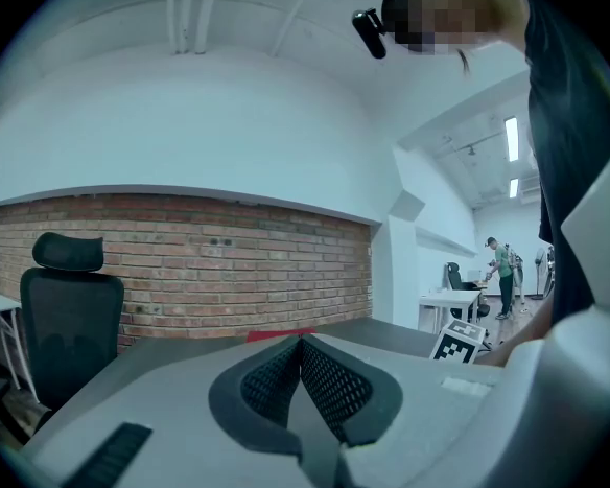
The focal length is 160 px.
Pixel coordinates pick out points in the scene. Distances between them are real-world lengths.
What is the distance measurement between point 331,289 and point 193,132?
4.204 feet

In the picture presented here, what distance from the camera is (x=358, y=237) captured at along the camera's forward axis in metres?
1.24

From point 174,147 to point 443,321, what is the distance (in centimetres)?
329.0

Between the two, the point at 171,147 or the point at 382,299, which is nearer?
the point at 171,147

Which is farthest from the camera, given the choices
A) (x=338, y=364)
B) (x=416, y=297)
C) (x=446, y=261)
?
(x=446, y=261)

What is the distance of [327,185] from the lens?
0.99 m

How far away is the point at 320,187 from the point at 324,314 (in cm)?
82.0

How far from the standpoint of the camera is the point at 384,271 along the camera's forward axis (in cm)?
114.7

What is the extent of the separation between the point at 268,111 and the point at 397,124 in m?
1.15

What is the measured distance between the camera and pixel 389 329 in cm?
68.9

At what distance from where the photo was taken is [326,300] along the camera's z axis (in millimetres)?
1012

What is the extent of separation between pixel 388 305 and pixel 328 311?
483 millimetres

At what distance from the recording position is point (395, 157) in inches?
43.08

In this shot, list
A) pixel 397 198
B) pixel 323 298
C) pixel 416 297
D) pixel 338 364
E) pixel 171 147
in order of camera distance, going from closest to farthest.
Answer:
pixel 338 364 → pixel 171 147 → pixel 323 298 → pixel 397 198 → pixel 416 297

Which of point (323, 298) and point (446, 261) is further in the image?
point (446, 261)

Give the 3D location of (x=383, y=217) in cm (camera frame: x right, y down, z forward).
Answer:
(62.7, -21.3, 118.5)

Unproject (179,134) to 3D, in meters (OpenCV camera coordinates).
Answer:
(-0.672, -0.606, 0.626)

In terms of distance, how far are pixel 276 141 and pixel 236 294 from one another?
92.2 cm

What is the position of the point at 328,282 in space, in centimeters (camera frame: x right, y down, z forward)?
(16.0, 26.2, 104.2)

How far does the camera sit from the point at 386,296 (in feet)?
3.60

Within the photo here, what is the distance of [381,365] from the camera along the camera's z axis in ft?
0.20

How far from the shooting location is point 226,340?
569 millimetres

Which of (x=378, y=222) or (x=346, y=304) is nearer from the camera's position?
(x=346, y=304)
